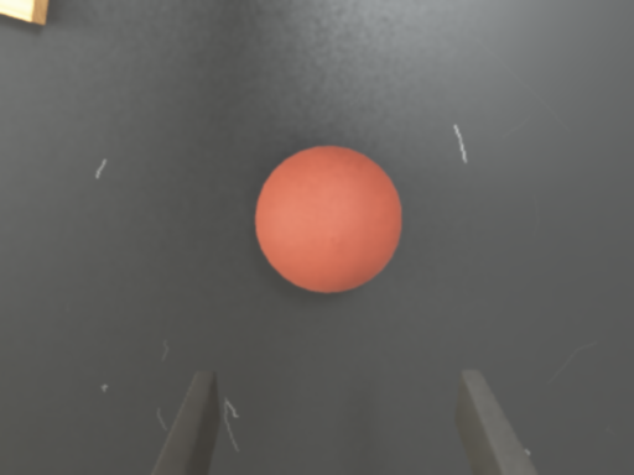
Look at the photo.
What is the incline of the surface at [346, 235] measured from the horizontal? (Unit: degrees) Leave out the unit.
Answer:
9
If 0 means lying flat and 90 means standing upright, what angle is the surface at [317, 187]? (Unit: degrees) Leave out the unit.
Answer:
38
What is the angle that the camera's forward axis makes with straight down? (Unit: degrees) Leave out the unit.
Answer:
16
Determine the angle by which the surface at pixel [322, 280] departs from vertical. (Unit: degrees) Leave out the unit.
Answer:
51
